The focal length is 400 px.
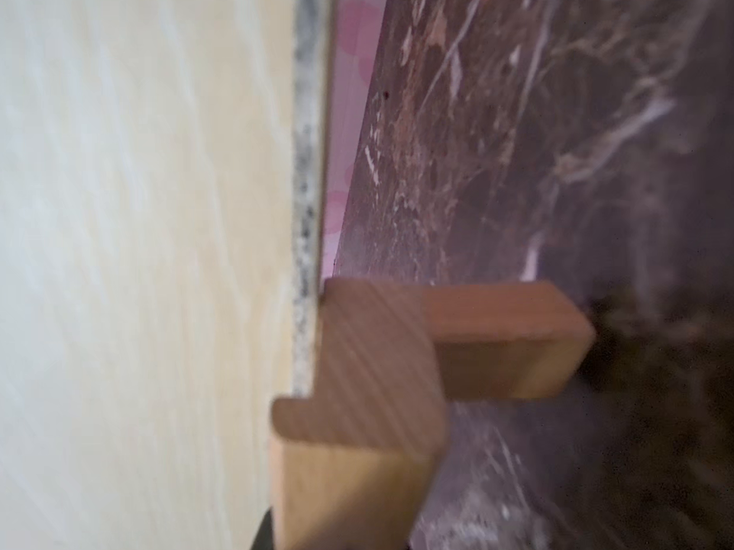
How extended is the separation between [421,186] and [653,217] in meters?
0.102

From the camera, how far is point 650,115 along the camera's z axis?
0.226ft

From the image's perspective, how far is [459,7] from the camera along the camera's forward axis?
130 mm

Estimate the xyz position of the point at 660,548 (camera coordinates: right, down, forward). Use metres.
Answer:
(0.045, 0.040, 0.069)

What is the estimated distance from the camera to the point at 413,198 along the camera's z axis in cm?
17.2

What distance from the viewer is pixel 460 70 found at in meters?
0.130

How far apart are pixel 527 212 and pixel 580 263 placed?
20 mm

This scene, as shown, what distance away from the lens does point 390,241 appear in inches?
6.71

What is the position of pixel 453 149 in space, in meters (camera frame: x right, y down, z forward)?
(0.028, -0.039, 0.136)

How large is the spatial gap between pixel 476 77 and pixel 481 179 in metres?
0.029

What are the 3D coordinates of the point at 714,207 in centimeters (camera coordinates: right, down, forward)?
(4.7, -0.9, 6.0)

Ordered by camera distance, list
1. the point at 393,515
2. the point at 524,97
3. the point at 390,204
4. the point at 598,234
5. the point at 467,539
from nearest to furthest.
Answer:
the point at 393,515
the point at 598,234
the point at 524,97
the point at 467,539
the point at 390,204

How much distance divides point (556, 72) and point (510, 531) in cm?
10.4

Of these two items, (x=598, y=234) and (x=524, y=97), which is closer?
(x=598, y=234)

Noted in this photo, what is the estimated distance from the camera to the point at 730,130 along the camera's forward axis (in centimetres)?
5.8

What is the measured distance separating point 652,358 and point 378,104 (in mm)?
120

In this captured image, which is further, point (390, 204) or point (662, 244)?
point (390, 204)

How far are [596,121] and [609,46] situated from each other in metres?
0.012

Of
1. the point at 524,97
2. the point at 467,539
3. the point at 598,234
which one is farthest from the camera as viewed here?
the point at 467,539

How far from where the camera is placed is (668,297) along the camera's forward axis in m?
0.067

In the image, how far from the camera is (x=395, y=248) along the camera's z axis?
0.597 ft

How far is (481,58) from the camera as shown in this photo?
0.118 metres
